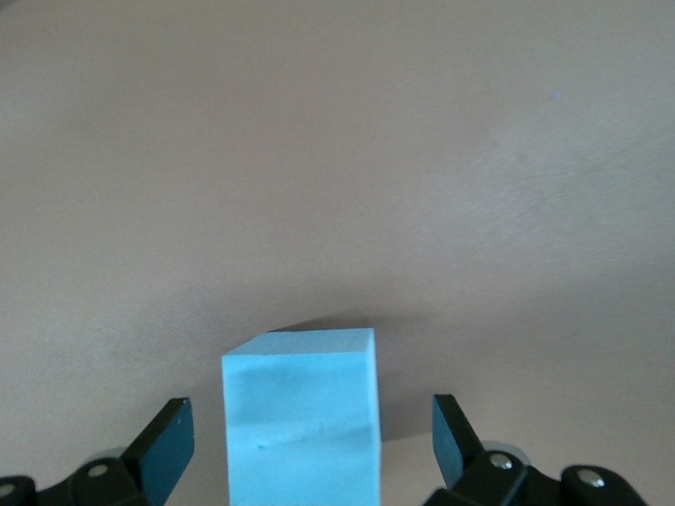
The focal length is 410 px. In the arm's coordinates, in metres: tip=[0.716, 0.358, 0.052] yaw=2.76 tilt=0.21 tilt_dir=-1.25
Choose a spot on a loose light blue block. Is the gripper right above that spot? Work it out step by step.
Loose light blue block: pixel (303, 416)
Going straight down, the gripper lands at: (313, 403)
Offset right in the picture ≈ -0.002 m
Offset up in the picture ≈ -0.003 m
Picture right, in the arm's axes = (cos(yaw), sin(yaw)) = (cos(2.76), sin(2.76)) = (-0.928, 0.372)
Picture up, in the arm's axes = (-sin(yaw), cos(yaw)) = (-0.372, -0.928)
Move = offset right * picture right + offset up * picture up = -0.002 * (-0.928, 0.372) + (-0.003) * (-0.372, -0.928) = (0.003, 0.002) m
Target = tip + move = (0.716, 0.358) + (0.003, 0.002) = (0.719, 0.360) m
Length of the move = sqrt(0.003^2 + 0.002^2) = 0.004 m
Lined up (within 0.02 m)? 0.004 < 0.02, so yes
